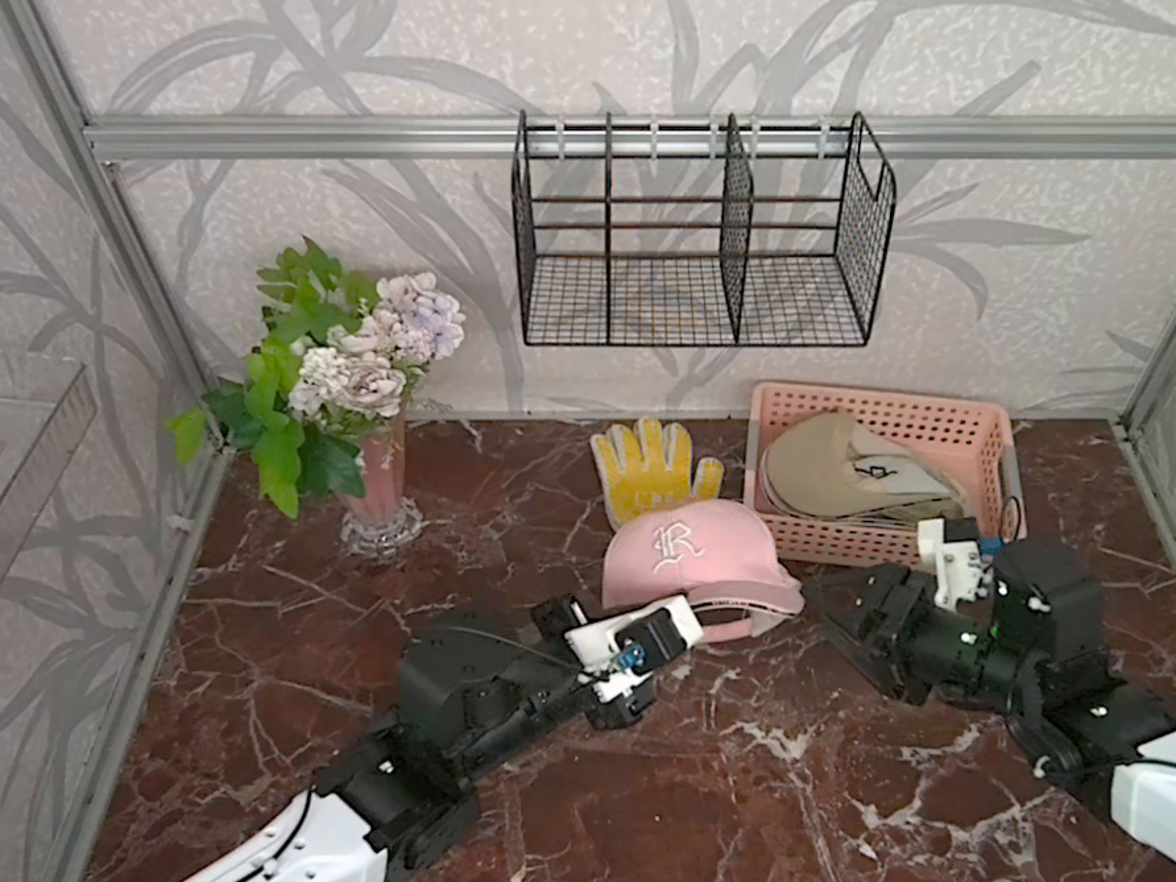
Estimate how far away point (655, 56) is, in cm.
92.3
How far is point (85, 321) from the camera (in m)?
1.00
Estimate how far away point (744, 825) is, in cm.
89.8
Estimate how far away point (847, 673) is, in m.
1.00
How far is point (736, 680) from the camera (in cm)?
100.0
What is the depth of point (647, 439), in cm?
118.9
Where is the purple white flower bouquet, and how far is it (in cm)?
(340, 355), 85.2 cm
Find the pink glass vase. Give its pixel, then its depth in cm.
(382, 524), 108.6 cm
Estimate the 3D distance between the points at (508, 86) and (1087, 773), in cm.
77.7
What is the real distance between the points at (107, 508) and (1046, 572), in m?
0.93
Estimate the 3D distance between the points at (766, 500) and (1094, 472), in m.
0.45
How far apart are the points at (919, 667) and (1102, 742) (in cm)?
14.7
